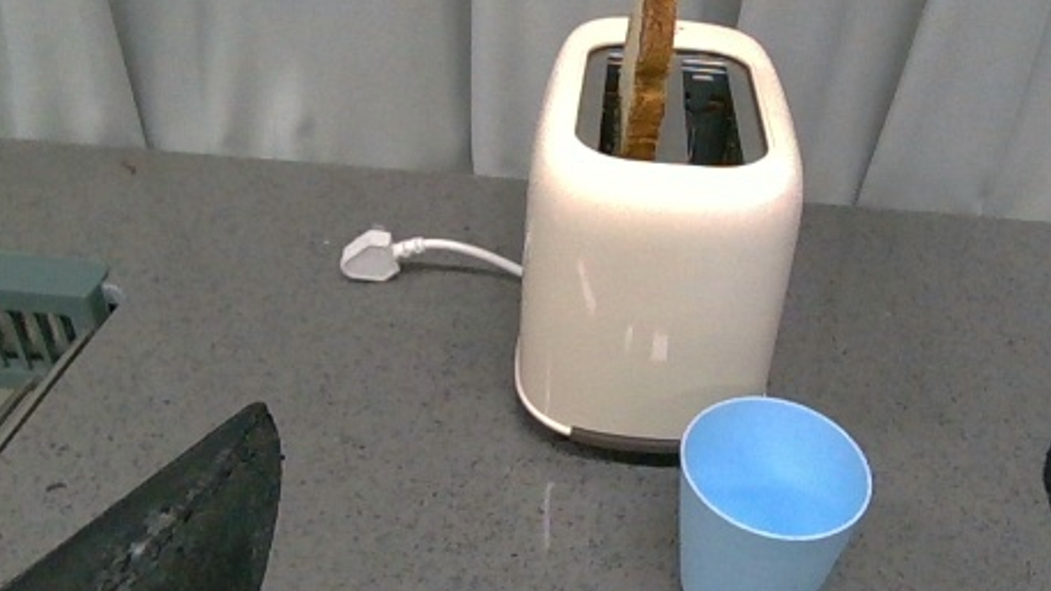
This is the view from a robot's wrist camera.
Input: how wide the toaster @ (656,263) is? Measure in cm. Roughly is fine.
Output: The toaster @ (656,263): about 12 cm.
Input: length the toaster @ (656,263) please
Measure in cm. Roughly is fine.
Output: That's around 25 cm.
Input: The toaster @ (656,263) and the blue cup @ (773,477): distance? Measure in cm. Roughly is fine.
Output: Best guess: 11 cm.
